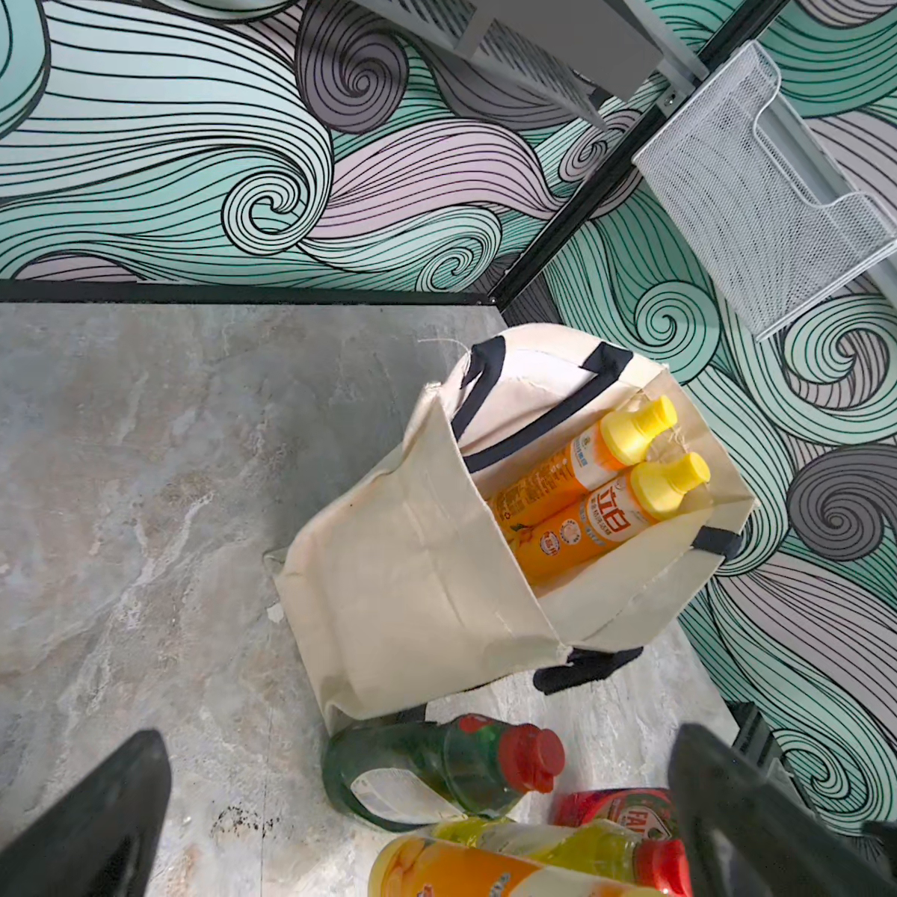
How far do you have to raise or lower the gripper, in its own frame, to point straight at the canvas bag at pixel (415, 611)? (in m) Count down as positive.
0.126
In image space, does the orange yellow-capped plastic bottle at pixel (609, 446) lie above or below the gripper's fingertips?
above
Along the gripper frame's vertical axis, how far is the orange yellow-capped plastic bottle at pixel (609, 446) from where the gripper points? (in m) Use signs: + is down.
0.121
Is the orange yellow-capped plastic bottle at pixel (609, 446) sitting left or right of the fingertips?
right
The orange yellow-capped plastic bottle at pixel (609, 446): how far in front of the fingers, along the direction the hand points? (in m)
0.373
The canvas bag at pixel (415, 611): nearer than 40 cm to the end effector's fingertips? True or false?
true
